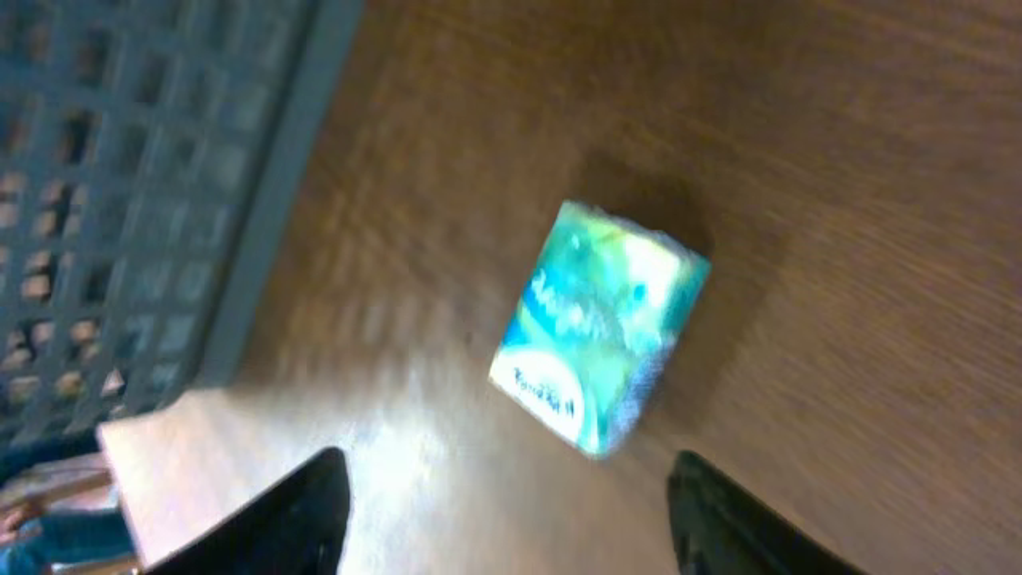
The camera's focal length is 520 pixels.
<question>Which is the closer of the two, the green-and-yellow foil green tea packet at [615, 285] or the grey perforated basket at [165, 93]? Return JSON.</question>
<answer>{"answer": "green-and-yellow foil green tea packet"}</answer>
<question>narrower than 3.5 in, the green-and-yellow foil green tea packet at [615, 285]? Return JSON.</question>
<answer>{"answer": true}</answer>
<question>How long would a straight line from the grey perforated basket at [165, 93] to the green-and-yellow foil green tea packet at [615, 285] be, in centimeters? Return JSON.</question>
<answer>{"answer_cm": 24.3}</answer>
